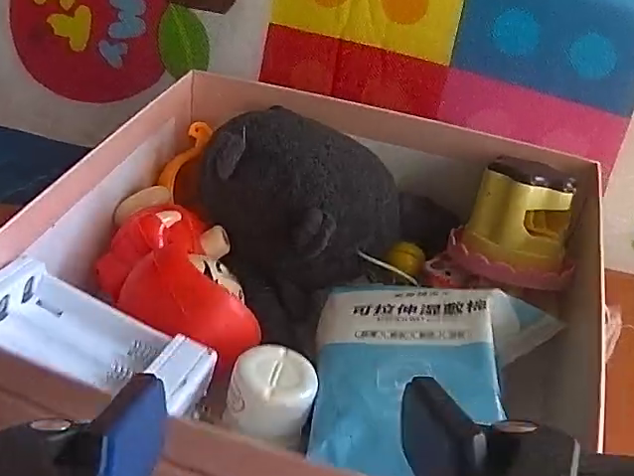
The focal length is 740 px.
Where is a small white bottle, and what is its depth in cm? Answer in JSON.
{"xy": [276, 386], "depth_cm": 21.6}
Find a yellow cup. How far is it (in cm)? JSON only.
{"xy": [525, 217], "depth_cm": 28.1}
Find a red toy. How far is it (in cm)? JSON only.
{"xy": [182, 281], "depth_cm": 24.6}
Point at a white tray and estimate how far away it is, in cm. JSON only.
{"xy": [63, 321], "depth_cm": 23.1}
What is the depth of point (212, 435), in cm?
17.3
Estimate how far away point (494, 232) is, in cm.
28.7
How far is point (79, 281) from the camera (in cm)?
28.1
